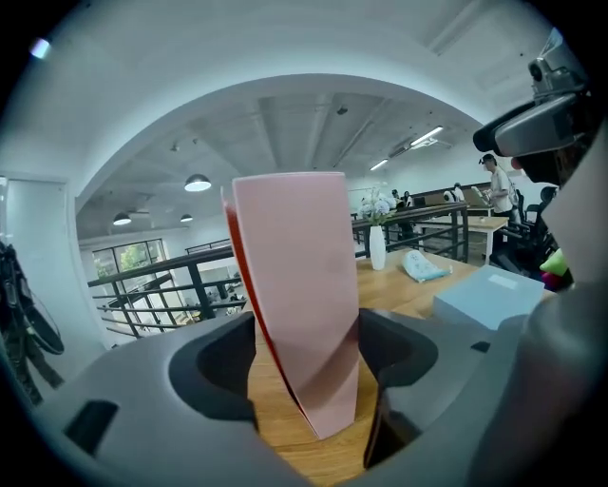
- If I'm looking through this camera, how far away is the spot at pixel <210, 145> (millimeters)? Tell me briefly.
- 2900 mm or so.
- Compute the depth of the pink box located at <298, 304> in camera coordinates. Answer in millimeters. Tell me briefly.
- Close to 66 mm.
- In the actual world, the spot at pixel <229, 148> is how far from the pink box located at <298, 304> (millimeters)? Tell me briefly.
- roughly 4787 mm
